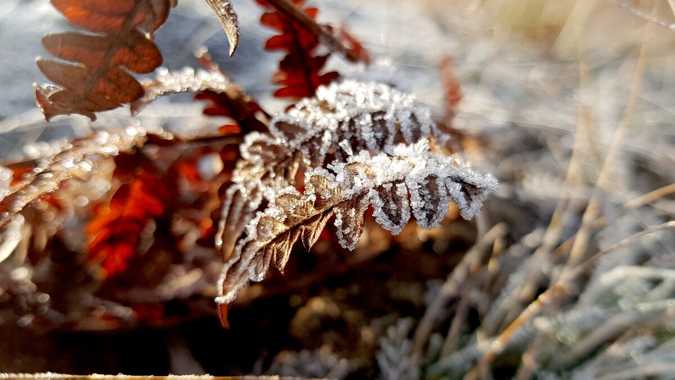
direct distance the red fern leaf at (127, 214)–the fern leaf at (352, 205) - 68 millimetres.
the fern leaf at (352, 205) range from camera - 87 millimetres.
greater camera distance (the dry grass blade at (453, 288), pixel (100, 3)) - The dry grass blade at (453, 288).
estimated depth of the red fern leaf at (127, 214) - 128 millimetres.
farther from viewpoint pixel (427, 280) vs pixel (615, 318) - Pixel (427, 280).
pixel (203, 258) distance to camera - 138 millimetres.
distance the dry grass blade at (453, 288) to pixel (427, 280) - 9 millimetres.
